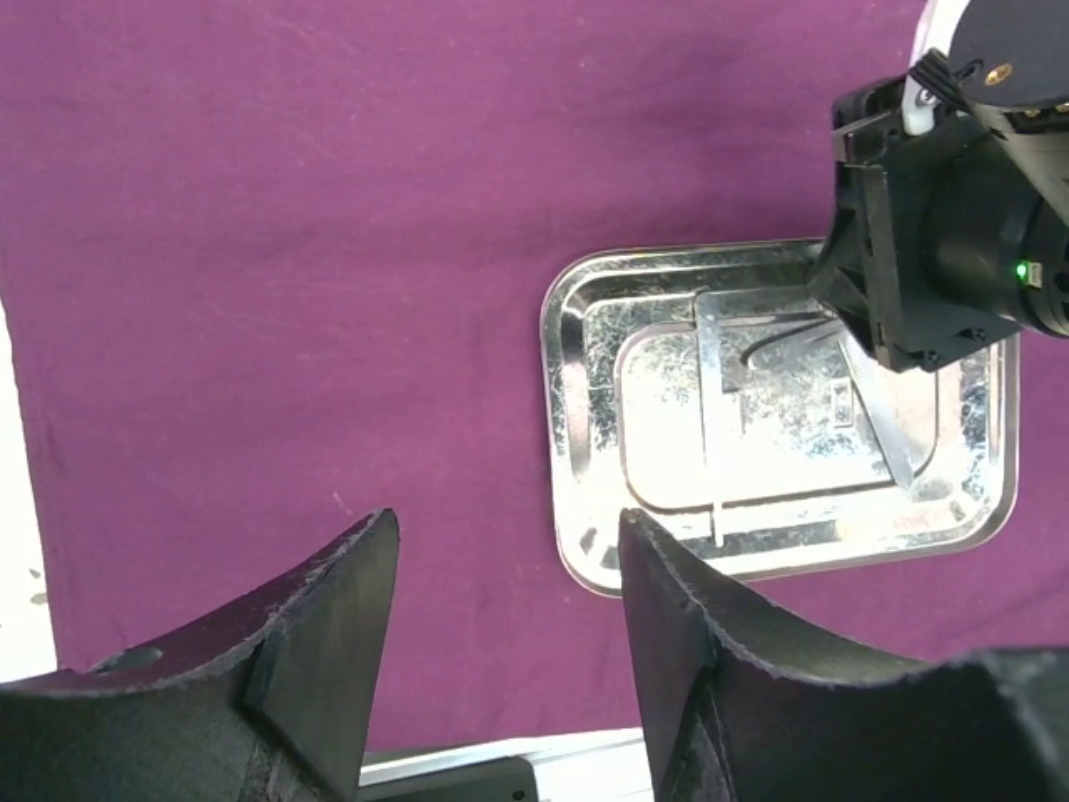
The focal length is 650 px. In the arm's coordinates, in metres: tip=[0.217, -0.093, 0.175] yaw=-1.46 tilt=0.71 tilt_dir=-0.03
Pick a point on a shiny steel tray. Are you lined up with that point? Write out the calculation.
Shiny steel tray: pixel (575, 435)
Spot straight below the gripper: (482, 410)
Gap right in the picture ≈ 0.044 m
Gap up in the picture ≈ -0.012 m
Picture right, in the arm's axes = (cos(yaw), sin(yaw)) = (cos(-1.46), sin(-1.46)) = (0.111, -0.994)
Picture up, in the arm's axes = (-sin(yaw), cos(yaw)) = (0.994, 0.111)
Move = gap right * picture right + gap up * picture up = 0.044 * (0.111, -0.994) + (-0.012) * (0.994, 0.111) = (-0.007, -0.045) m
New position = tip + move = (0.217, -0.093) + (-0.007, -0.045) = (0.210, -0.138) m
Distance to move = sqrt((-0.007)^2 + (-0.045)^2) = 0.046 m
Lined up (within 0.02 m)? 0.046 >= 0.02, so no
